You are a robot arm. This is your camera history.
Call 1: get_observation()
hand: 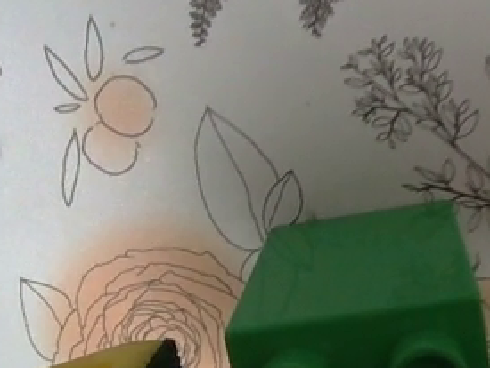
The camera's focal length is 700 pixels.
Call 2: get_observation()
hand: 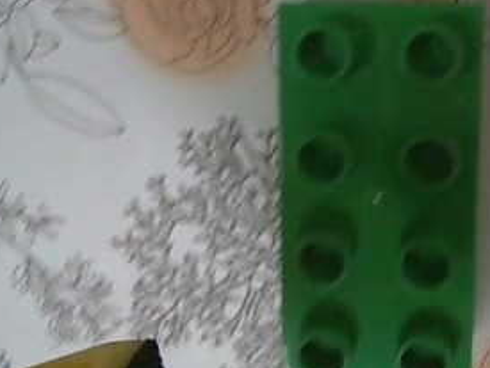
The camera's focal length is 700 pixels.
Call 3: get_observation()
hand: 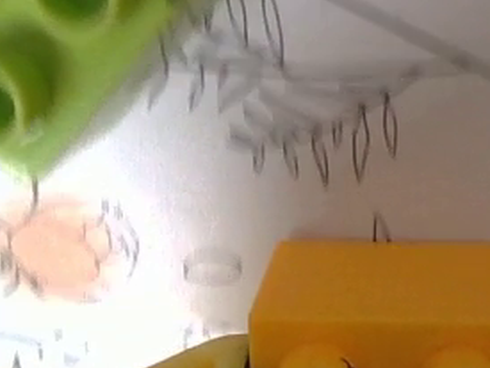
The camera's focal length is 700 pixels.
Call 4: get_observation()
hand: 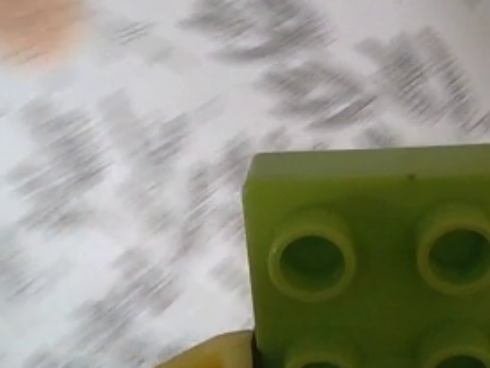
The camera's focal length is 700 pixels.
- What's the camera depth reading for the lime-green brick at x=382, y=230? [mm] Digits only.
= 78
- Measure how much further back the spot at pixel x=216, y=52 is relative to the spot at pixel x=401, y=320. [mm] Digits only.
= 86
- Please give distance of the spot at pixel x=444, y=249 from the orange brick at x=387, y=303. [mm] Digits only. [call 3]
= 15
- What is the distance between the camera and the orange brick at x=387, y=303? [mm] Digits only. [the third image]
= 80
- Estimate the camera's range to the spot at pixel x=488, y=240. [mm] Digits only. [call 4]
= 74
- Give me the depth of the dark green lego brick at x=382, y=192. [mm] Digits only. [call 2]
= 106
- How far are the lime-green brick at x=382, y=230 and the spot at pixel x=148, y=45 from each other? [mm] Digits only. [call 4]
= 106
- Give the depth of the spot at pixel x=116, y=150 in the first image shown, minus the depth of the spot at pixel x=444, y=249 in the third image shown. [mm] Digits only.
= 34
